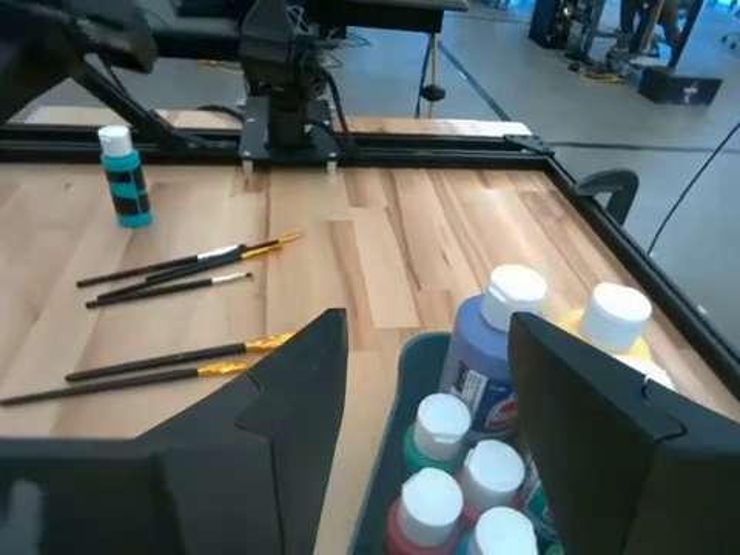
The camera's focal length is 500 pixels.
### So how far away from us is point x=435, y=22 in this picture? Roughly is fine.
about 966 mm

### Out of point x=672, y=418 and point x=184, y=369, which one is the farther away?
point x=184, y=369

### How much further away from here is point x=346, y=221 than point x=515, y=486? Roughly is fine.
about 349 mm

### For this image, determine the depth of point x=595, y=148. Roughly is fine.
about 2966 mm

